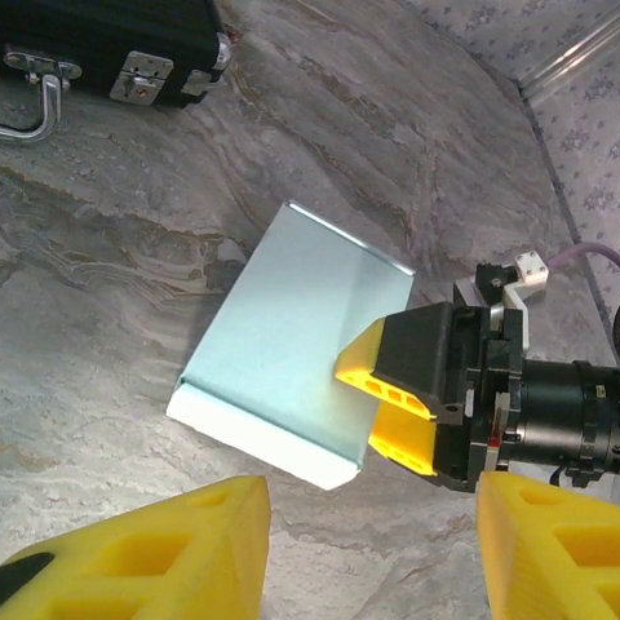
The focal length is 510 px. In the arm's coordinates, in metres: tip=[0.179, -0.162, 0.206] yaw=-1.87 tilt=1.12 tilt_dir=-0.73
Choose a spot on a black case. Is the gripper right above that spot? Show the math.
Black case: at (92, 35)
Spot straight below the gripper: (78, 552)
Error right in the picture: about -0.071 m (measured parallel to the ground, though from here the point appears right of the landing spot)
Error up in the picture: about 0.240 m
Picture right, in the arm's axes = (cos(yaw), sin(yaw)) = (cos(-1.87), sin(-1.87)) = (-0.295, -0.956)
Picture up, in the arm's axes = (-sin(yaw), cos(yaw)) = (0.956, -0.295)
Move = error right * picture right + error up * picture up = -0.071 * (-0.295, -0.956) + 0.240 * (0.956, -0.295) = (0.250, -0.003) m
Target = tip + move = (0.179, -0.162) + (0.250, -0.003) = (0.429, -0.165) m
Distance to move = sqrt(0.250^2 + (-0.003)^2) = 0.250 m
Lined up (within 0.02 m)? 0.250 >= 0.02, so no
